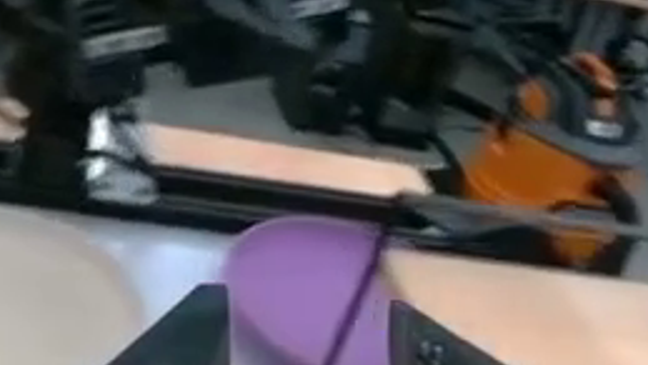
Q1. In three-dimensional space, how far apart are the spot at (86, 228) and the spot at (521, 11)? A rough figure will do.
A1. About 329 cm.

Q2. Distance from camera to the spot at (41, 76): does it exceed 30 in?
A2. Nope.

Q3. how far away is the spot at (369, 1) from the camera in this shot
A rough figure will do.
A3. About 290 cm.

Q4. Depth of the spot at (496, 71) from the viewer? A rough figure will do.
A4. About 383 cm.

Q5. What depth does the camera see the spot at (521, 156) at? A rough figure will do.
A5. About 243 cm.

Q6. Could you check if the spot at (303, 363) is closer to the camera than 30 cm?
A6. Nope.

